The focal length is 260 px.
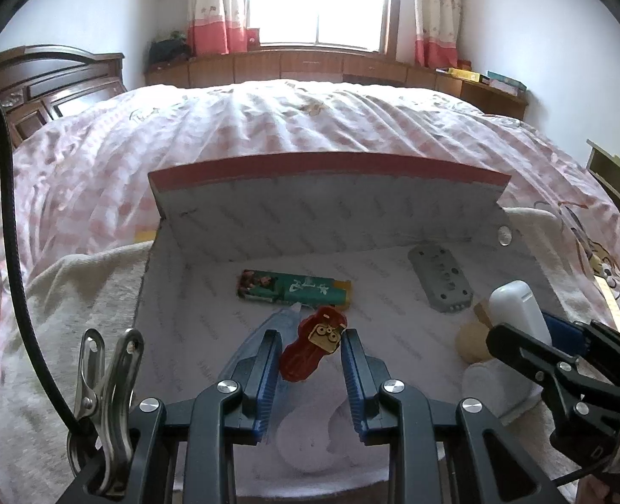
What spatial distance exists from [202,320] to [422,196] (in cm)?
18.5

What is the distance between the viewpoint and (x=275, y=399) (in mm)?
136

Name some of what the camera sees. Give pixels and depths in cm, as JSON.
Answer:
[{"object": "green lighter", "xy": [293, 288], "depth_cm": 17.8}, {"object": "red toy car", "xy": [312, 347], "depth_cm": 11.6}, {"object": "grey remote", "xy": [440, 277], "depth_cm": 19.7}, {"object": "pink bedspread", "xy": [270, 124], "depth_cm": 34.5}, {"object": "open white box", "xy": [325, 209], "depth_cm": 18.4}]

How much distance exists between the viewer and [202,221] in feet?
0.561

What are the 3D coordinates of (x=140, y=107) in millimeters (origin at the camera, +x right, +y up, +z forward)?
(-520, 457, 590)

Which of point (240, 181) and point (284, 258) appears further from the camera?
point (284, 258)

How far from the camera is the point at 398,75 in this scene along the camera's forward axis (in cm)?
191.1

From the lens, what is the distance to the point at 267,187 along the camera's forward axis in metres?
0.162

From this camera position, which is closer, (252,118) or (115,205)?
(115,205)

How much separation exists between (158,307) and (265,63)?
2257mm

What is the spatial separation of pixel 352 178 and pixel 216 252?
11.5cm

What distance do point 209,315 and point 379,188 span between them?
14.9 cm

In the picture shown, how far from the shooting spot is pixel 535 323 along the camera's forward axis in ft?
0.324

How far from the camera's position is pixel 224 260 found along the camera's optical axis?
20.4 cm

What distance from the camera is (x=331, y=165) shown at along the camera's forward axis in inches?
6.17

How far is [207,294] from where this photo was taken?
0.184 meters

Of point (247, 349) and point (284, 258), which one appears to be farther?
point (284, 258)

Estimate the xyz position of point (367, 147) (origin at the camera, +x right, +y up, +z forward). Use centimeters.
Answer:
(7.9, 14.6, 33.6)
